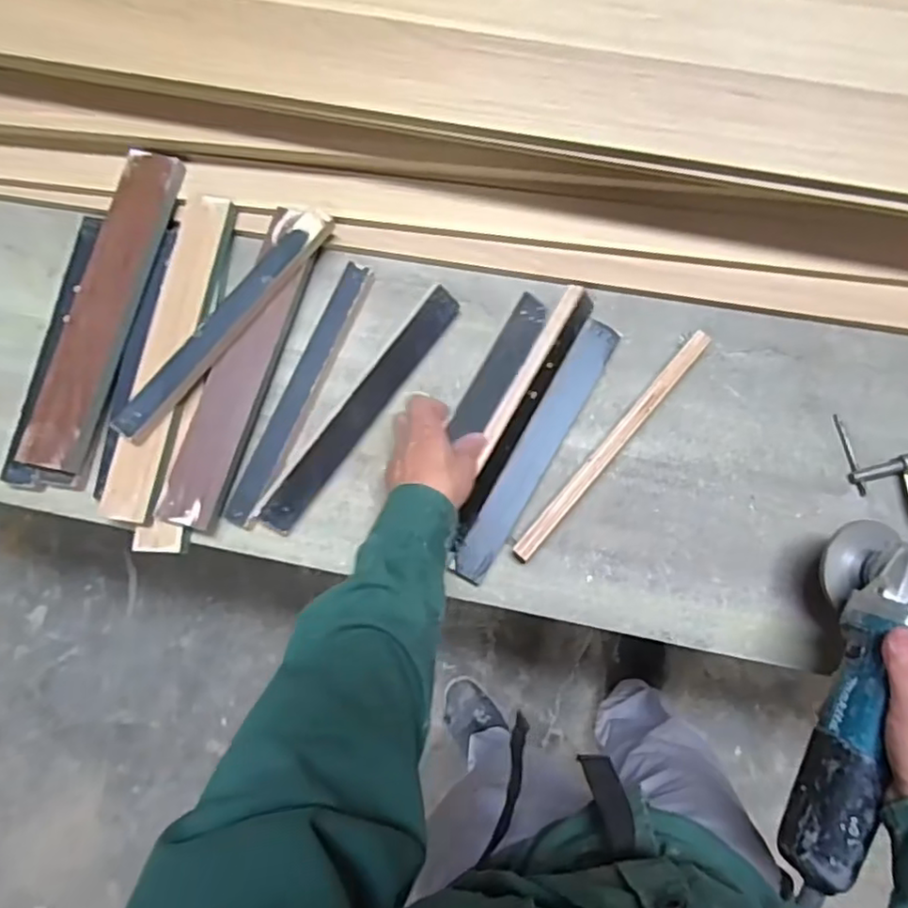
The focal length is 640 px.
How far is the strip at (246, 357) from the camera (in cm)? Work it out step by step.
Endpoints: (304, 215), (181, 528)
Actual size ≈ 34.0 cm
Size in pixels = √((304 − 181)² + (528 − 215)²) = 336 px
Distance from the camera = focal length × actual size / size in pixels = 640 × 34.0 / 336 = 64.8 cm
